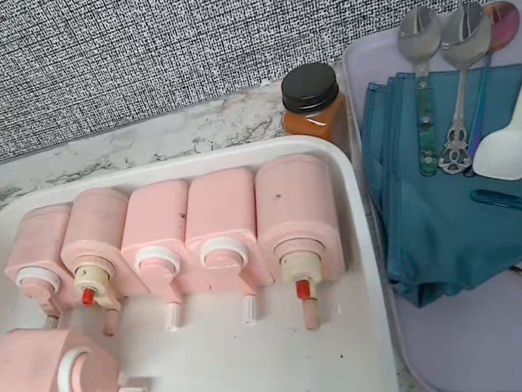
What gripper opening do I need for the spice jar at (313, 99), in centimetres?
The width of the spice jar at (313, 99) is 5.0 centimetres.
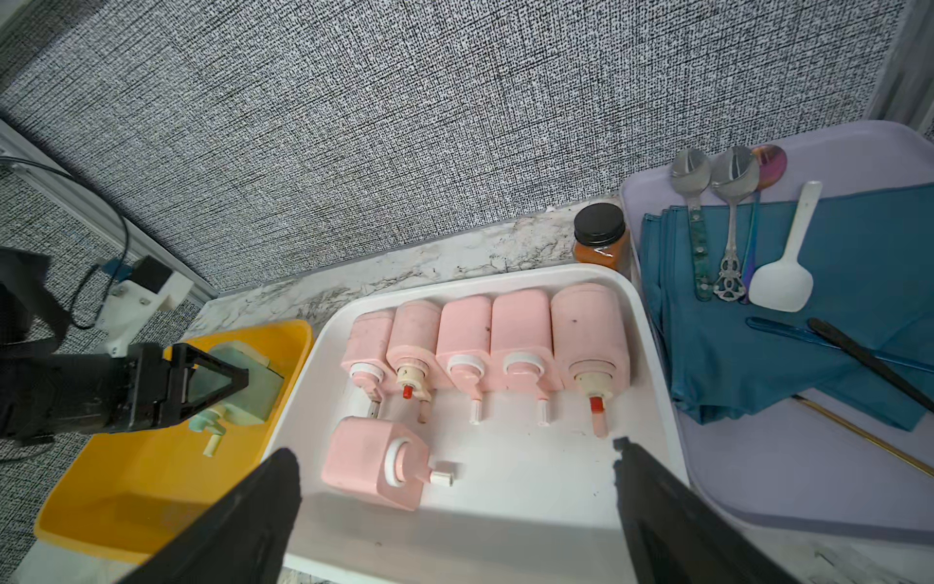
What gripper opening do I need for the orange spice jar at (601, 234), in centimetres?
The width of the orange spice jar at (601, 234) is 4.8 centimetres.
